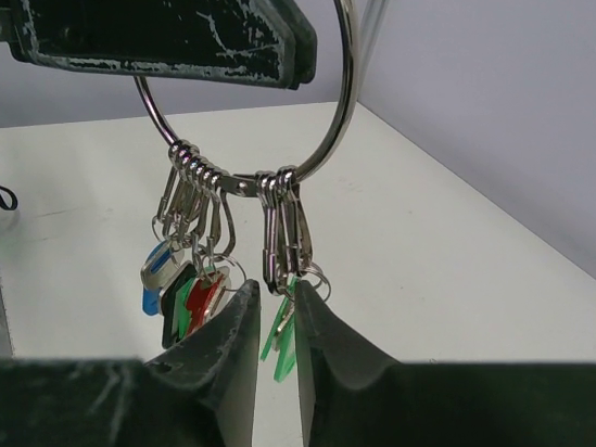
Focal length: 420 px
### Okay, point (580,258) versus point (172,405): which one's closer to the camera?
point (172,405)

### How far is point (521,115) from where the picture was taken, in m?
0.684 m

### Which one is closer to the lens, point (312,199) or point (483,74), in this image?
point (312,199)

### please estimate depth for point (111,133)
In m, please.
0.626 m

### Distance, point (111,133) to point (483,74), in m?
0.609 m

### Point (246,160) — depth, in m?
0.651 m

